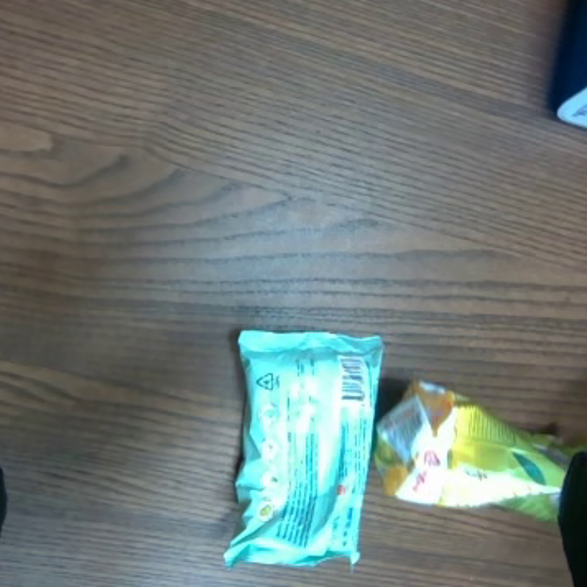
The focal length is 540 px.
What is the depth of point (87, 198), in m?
0.287
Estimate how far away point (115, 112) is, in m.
0.288
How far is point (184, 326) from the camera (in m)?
0.299
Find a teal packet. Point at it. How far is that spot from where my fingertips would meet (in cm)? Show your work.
Where the fingertips would meet: pixel (271, 482), depth ≈ 9.5 cm
Teal packet: pixel (311, 370), depth ≈ 29.0 cm
Ahead = object depth - fingertip depth = 29.0 - 9.5 = 19.5 cm
Right of the fingertips ≈ 2.0 cm
Down from the fingertips ≈ 0.8 cm
Distance = √(ahead² + right² + down²) = √(19.5² + 2.0² + 0.8²) = 19.6 cm
